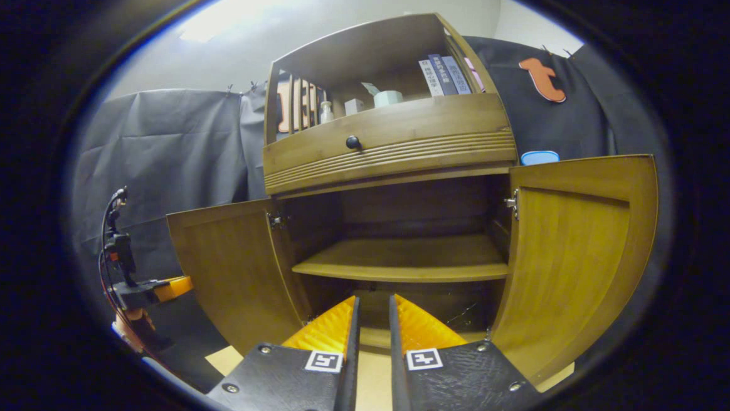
(1) Now determine: the point at (546, 233) or the point at (199, 234), which is farther from the camera? Reply in plain English.
Solution: Between the point at (199, 234) and the point at (546, 233), the one that lies farther from the camera is the point at (199, 234).
(2) Report the point-to-point distance between the point at (546, 233) and the point at (322, 289). Reply in plain English.
Solution: Measured in 3D, the distance from the point at (546, 233) to the point at (322, 289) is 62.6 cm.
(3) depth of the point at (322, 289)
Reply in plain English.
Solution: The camera sees the point at (322, 289) at a depth of 59.8 cm.
(4) In this picture, how far from the camera is the point at (475, 243)? Reply in plain English.
Solution: The distance between the lens and the point at (475, 243) is 47.3 cm.
